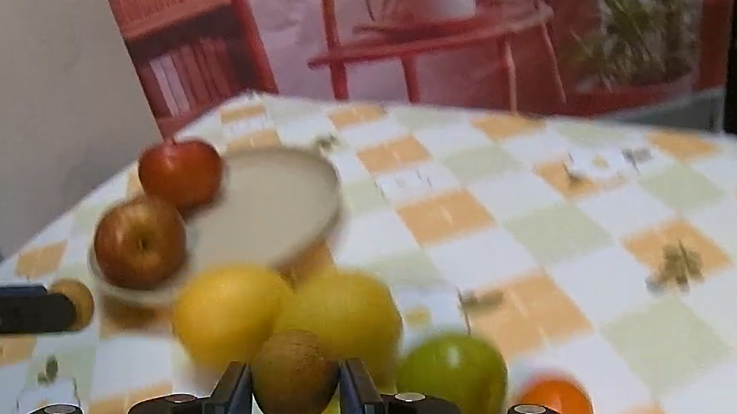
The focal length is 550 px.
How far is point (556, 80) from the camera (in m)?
0.94
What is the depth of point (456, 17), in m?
0.86
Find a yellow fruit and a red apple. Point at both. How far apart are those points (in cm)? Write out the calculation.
Yellow fruit: pixel (228, 309), depth ≈ 27.1 cm
Red apple: pixel (182, 173), depth ≈ 42.3 cm
Gap in the image plane ≈ 10.4 cm
Depth gap = 42.3 - 27.1 = 15.2 cm
Straight-line distance = √(gap in the image plane² + depth gap²) = √(10.4² + 15.2²) = 18.4 cm
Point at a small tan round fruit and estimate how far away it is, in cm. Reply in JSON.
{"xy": [293, 379], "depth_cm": 13.6}
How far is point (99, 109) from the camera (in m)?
1.17
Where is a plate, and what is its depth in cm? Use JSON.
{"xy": [277, 206], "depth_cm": 42.1}
